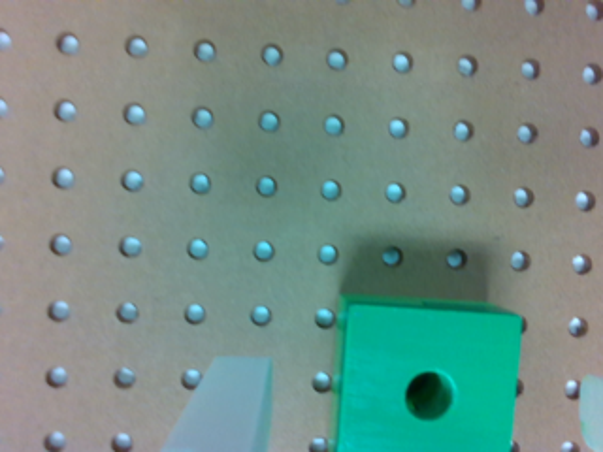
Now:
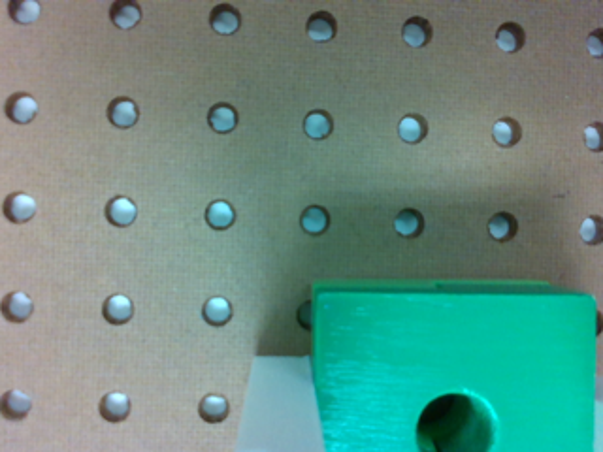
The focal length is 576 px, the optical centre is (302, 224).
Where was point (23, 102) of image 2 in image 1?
[132, 175]
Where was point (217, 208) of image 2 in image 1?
[262, 246]
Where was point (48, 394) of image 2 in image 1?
[148, 371]
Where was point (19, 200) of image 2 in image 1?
[129, 241]
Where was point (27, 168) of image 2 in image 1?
[135, 220]
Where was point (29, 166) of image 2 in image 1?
[137, 219]
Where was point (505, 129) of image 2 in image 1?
[459, 191]
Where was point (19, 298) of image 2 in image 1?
[129, 307]
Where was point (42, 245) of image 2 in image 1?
[145, 272]
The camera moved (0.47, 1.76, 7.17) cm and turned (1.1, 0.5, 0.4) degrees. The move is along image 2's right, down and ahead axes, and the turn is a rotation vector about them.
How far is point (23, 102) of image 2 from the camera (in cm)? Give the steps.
Match in image 1: (132, 175)
Lens distortion: small
Corrected for the turn = (132, 175) rotated by (-1.1, -0.5, -0.4) degrees = (126, 187)
Shift in x = 126 - 23 = 103 px
Pixels from centre = 126 - 302 = -176 px
Depth = (focal length × move right - pixels from centre × move ahead) / shift = (576 × 0.47 - (-176) × 7.17) / 103 = (270.72 - (-1261.92)) / 103 = 1532.64 / 103 = 14.9 cm
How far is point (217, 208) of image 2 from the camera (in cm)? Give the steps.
Match in image 1: (262, 246)
Lens distortion: small
Corrected for the turn = (262, 246) rotated by (-1.1, -0.5, -0.4) degrees = (257, 257)
Shift in y = 257 - 208 = 49 px
Pixels from centre = 257 - 224 = 33 px
Depth = (focal length × move down - pixels from centre × move ahead) / shift = (576 × 1.76 - 33 × 7.17) / 49 = (1013.76 - 236.61) / 49 = 777.15 / 49 = 15.9 cm
